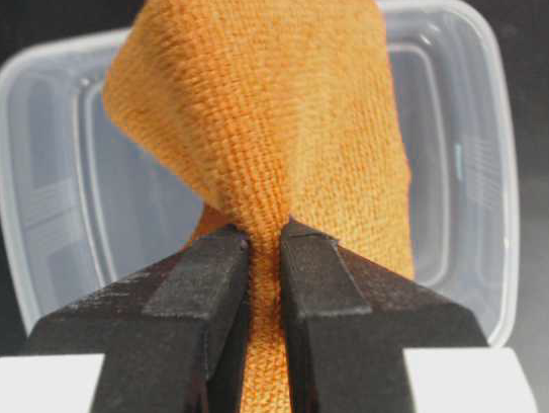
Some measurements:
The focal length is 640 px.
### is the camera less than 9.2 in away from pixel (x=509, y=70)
No.

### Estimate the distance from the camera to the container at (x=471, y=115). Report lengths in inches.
12.5 in.

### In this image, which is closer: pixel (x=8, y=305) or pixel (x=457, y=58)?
Pixel (x=457, y=58).

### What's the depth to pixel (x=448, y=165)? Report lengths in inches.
13.0 in.

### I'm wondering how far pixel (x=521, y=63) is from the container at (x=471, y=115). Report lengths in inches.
1.5 in.

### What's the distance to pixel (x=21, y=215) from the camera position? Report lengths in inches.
12.3 in.

